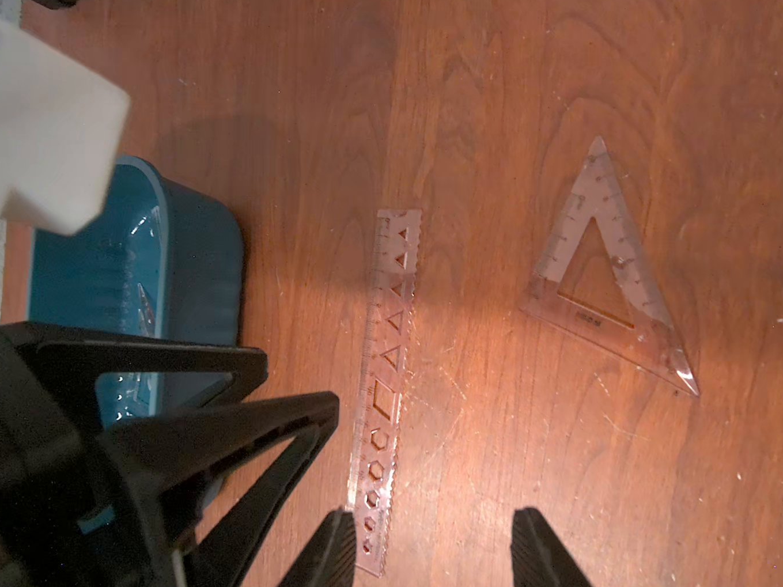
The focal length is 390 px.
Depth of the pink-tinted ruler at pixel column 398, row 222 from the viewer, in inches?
Approximately 9.1 inches.
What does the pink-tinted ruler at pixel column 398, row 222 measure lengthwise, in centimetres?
20.5 centimetres.
